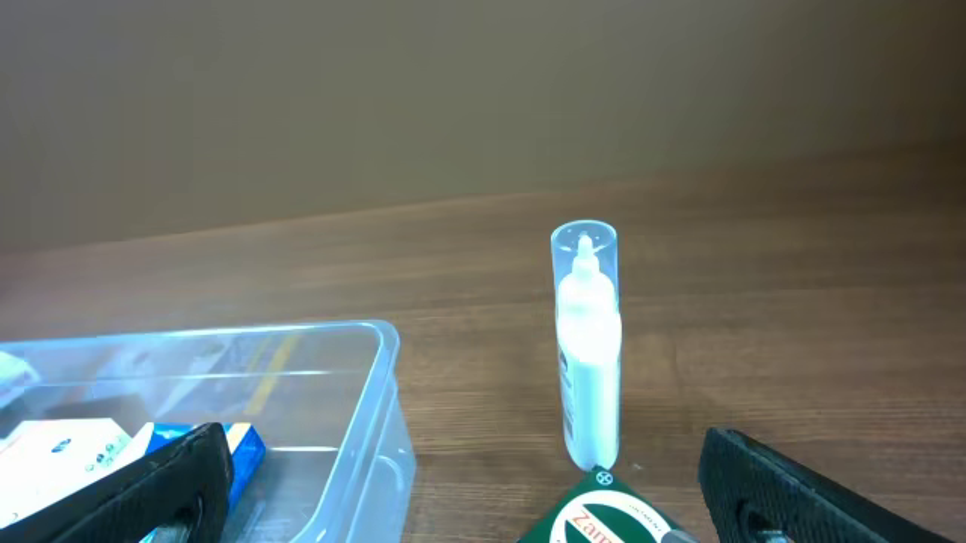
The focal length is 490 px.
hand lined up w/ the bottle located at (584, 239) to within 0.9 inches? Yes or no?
No
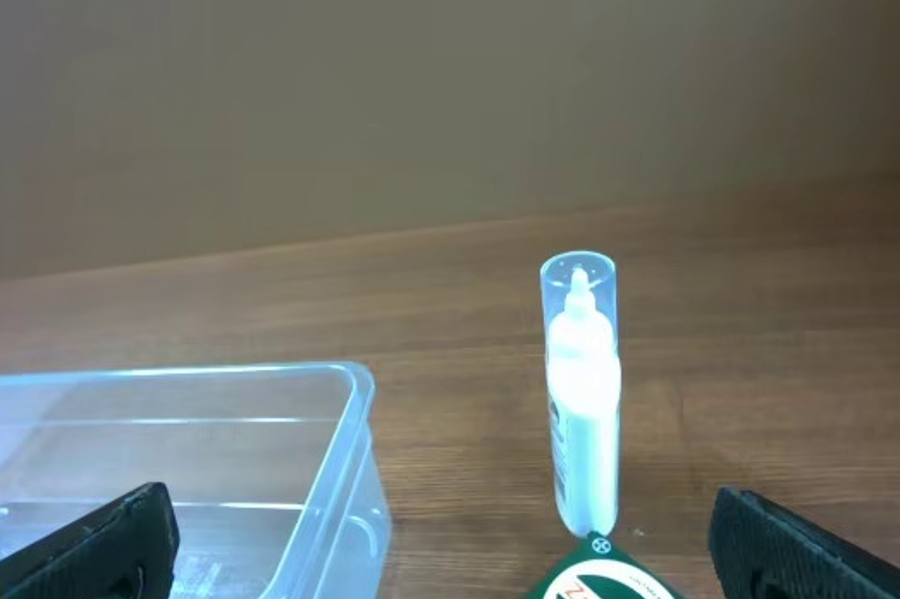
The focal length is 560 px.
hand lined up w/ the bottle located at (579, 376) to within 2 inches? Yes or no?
No
